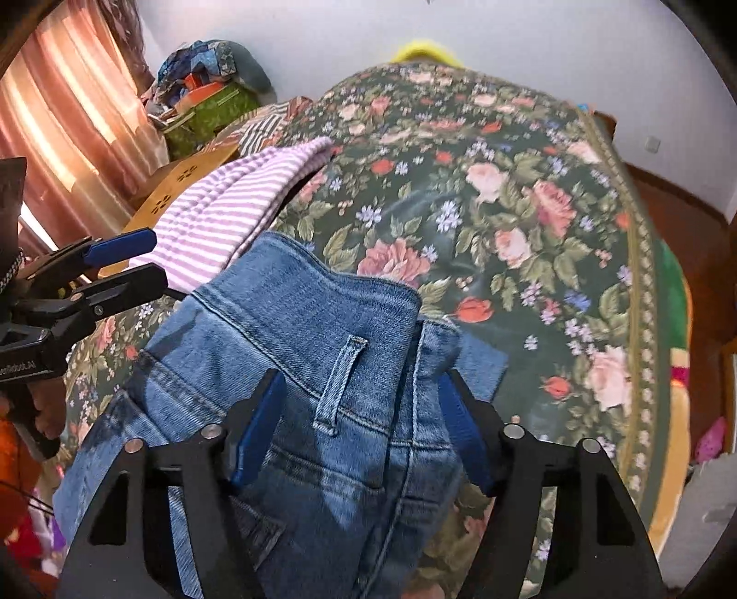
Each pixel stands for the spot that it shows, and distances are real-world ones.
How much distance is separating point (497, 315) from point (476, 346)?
0.153 ft

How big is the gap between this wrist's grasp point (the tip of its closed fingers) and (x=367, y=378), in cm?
0.4

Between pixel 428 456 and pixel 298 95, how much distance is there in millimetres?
1759

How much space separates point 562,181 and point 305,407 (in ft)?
0.985

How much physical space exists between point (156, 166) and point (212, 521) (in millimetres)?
1888

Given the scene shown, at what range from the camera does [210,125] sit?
44.11 inches

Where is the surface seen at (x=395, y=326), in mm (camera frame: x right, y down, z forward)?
(17, 10, 138)

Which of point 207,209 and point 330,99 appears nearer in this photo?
point 207,209

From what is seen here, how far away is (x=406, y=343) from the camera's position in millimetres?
135

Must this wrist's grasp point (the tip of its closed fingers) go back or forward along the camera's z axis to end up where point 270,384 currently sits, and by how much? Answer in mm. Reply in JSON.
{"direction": "back", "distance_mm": 36}

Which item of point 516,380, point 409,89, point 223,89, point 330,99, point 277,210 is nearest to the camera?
point 516,380

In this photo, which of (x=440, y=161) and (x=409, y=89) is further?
(x=409, y=89)

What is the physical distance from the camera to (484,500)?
133 mm

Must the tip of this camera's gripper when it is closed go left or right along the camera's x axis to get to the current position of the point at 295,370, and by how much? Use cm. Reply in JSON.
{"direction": "left", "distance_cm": 3.3}

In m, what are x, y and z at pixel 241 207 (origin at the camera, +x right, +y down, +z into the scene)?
(-0.143, -0.119, 0.308)

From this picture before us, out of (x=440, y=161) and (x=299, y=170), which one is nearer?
(x=440, y=161)

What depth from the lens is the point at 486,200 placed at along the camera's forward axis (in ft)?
0.737

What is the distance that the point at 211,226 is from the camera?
1.017 ft

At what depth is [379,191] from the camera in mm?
260

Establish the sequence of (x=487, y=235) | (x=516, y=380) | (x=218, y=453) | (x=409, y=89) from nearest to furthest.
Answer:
(x=218, y=453)
(x=516, y=380)
(x=487, y=235)
(x=409, y=89)

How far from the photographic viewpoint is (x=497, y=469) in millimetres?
59

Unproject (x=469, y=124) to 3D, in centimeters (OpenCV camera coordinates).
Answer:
(15.1, -25.2, 31.7)

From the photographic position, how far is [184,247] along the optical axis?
0.309m

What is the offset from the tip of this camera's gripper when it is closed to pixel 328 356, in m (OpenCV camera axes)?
(-0.017, -0.012, 0.010)

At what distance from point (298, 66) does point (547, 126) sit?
1453 millimetres

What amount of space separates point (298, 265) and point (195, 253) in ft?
0.660

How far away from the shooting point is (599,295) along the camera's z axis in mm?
182
